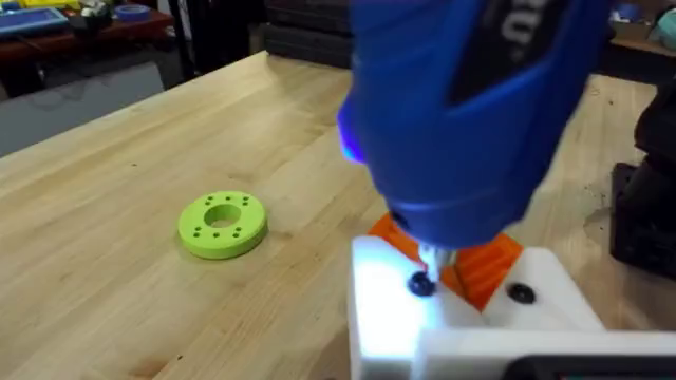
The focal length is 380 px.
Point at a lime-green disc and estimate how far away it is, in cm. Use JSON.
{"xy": [224, 221], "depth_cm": 41.6}
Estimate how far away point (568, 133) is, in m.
0.605
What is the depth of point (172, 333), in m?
0.314
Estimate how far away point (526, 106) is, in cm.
8.6
